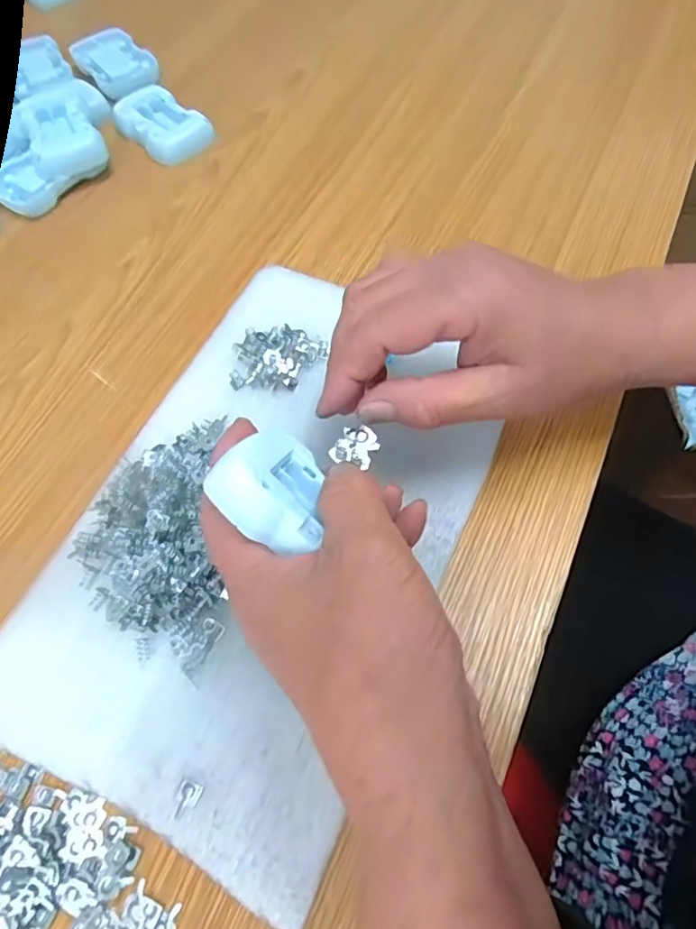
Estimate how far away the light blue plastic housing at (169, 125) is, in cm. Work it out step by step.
Edges: (126, 95), (199, 154)
Real size ≈ 7.7 cm
Apparent size = √((199 − 126)² + (154 − 95)²) = 94 px
Focal length ≈ 560 px
Depth = focal length × real size ÷ apparent size = 560 × 7.7 ÷ 94 = 45.9 cm
